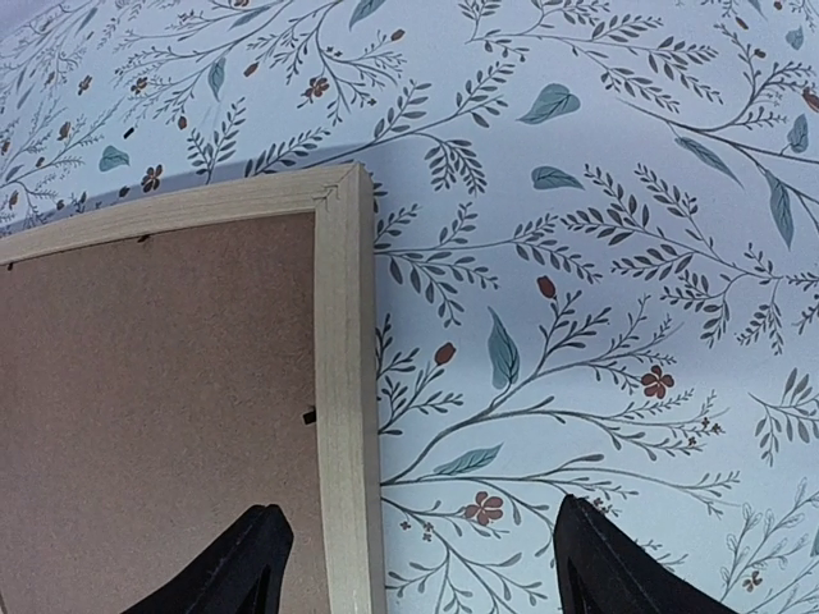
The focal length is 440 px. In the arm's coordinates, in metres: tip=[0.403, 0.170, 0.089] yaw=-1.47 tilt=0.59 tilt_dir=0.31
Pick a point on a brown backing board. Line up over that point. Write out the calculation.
Brown backing board: at (158, 370)
Going straight down, the gripper lands at: (445, 456)
Error right in the image: about -0.128 m
Error up in the image: about 0.036 m
Image right, in the arm's axes = (cos(yaw), sin(yaw)) = (cos(-1.47), sin(-1.47)) = (0.101, -0.995)
Image up, in the arm's axes = (-sin(yaw), cos(yaw)) = (0.995, 0.101)
Move = error right * image right + error up * image up = -0.128 * (0.101, -0.995) + 0.036 * (0.995, 0.101) = (0.023, 0.131) m
New position = tip + move = (0.403, 0.170) + (0.023, 0.131) = (0.426, 0.301) m
Length of the move = sqrt(0.023^2 + 0.131^2) = 0.133 m
Already lined up (within 0.02 m)? 0.133 >= 0.02, so no
